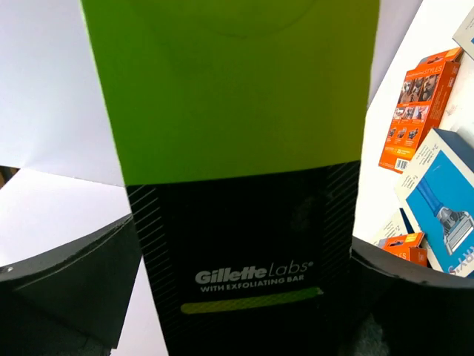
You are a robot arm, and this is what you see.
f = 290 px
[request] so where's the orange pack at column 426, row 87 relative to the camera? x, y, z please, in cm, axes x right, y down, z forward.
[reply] (29.3, -14.4, 44.0)
